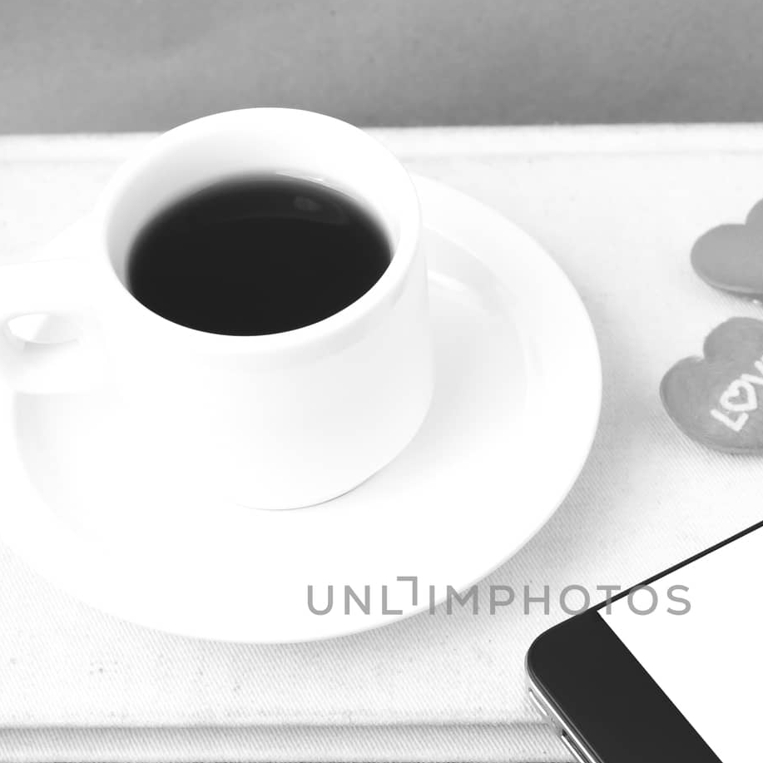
(1) Estimate how far from the lens the white coffee cup near (238, 380) is. (Unit: inches)
Solution: 16.4 in
(2) What would you say the width of the white saucer near (346, 539) is, in inches?
Solution: 4.5 in
